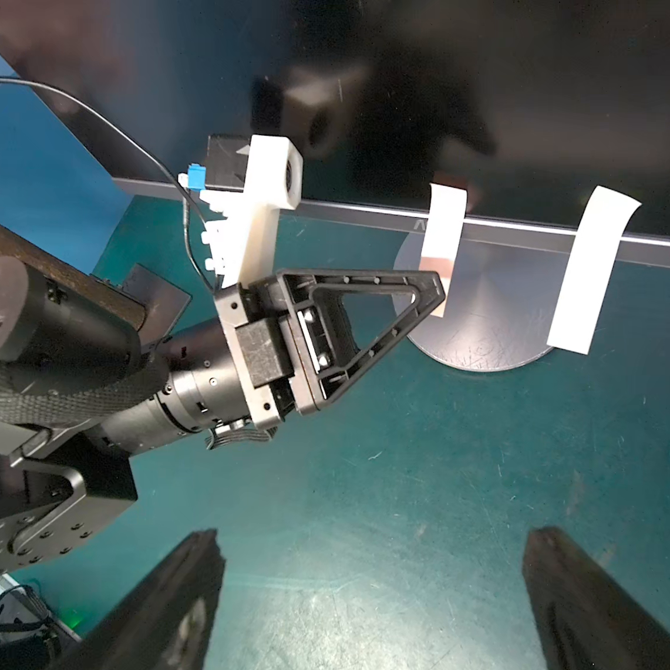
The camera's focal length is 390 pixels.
Lining my fingers up with the pink sticky note at column 444, row 226 takes a sideways move of 45 mm right.
The arm's lateral step to align the jaws with the silver disc stand at column 485, row 317 is 122 mm right.
In the end effector frame, the vertical misalignment between the approach axis and the pink sticky note at column 444, row 226 is 38 mm up.
Counting only the direction the gripper points, the silver disc stand at column 485, row 317 is ahead of the jaw tips by 308 mm.
The forward distance from the fingertips along the gripper's axis to the pink sticky note at column 444, row 226 is 168 mm.
